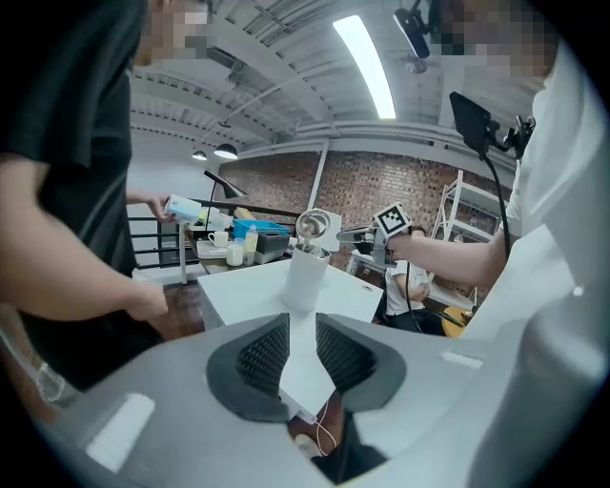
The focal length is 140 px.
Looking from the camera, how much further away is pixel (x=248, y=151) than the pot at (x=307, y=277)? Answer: 3.57 m
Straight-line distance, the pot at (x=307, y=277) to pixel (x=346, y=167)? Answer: 2.59 m
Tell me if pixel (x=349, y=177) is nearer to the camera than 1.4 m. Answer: no
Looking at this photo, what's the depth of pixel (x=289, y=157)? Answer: 3.28 m
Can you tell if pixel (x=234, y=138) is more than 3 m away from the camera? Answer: yes
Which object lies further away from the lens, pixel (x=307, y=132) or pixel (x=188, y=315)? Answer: pixel (x=307, y=132)
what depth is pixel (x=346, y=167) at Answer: 2.42 m
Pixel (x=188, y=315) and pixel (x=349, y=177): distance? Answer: 2.97 m
